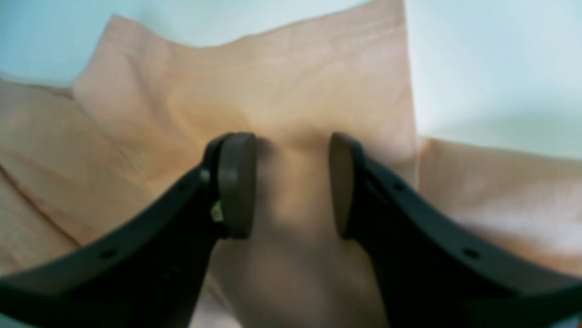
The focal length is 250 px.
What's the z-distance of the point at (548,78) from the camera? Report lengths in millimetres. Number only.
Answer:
104
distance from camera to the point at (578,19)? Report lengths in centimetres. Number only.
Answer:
9.8
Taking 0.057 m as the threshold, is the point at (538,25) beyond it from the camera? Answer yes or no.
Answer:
yes
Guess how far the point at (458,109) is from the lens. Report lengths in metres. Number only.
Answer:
0.116
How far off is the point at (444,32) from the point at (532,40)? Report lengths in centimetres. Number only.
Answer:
3.4
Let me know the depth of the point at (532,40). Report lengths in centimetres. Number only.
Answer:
10.4
